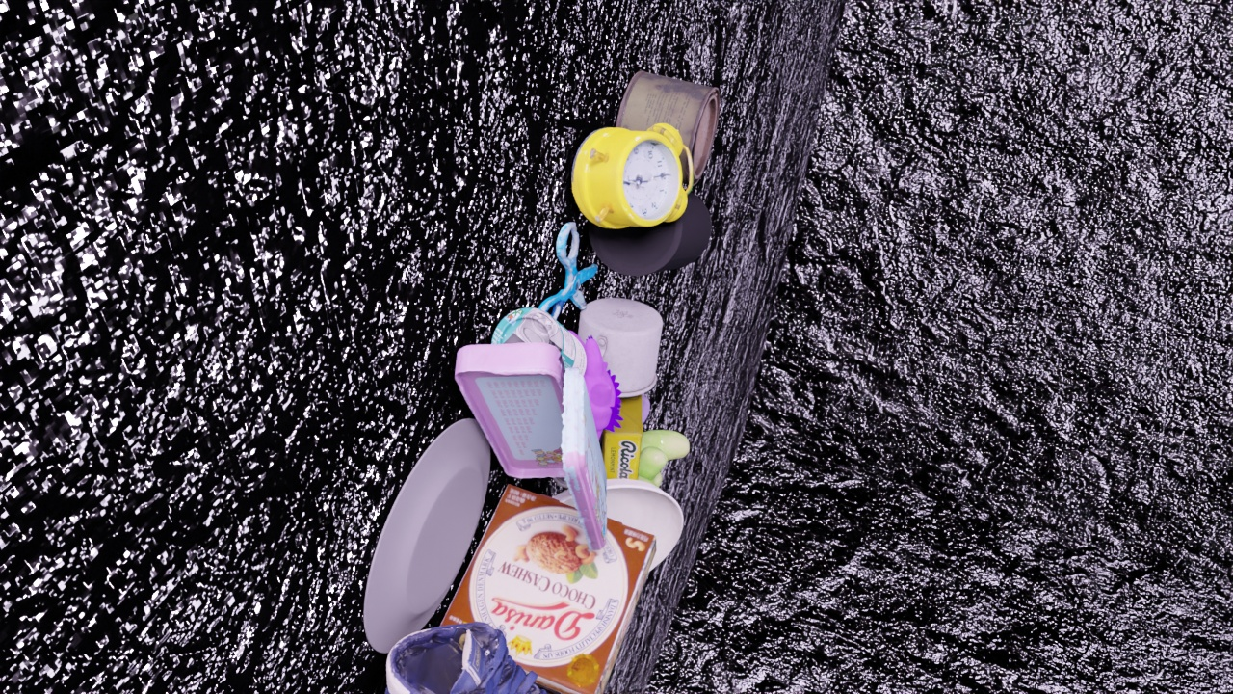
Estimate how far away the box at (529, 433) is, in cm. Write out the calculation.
Edge pixels: (489, 344), (600, 548)
Real size across the view ≈ 17.2 cm
Size in the image = √((600 - 489)² + (548 - 344)²) = 232 px
Focal length ≈ 880 px
Depth = focal length · real size / size in the image = 880 · 17.2 / 232 = 65.2 cm
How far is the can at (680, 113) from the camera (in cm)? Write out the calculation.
Edge pixels: (616, 115), (714, 138)
Real size across the view ≈ 9.2 cm
Size in the image = √((714 - 616)² + (138 - 115)²) = 101 px
Depth = focal length · real size / size in the image = 880 · 9.2 / 101 = 80.2 cm
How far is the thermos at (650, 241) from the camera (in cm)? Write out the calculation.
Edge pixels: (597, 256), (711, 220)
Real size across the view ≈ 11.8 cm
Size in the image = √((711 - 597)² + (256 - 220)²) = 120 px
Depth = focal length · real size / size in the image = 880 · 11.8 / 120 = 86.5 cm
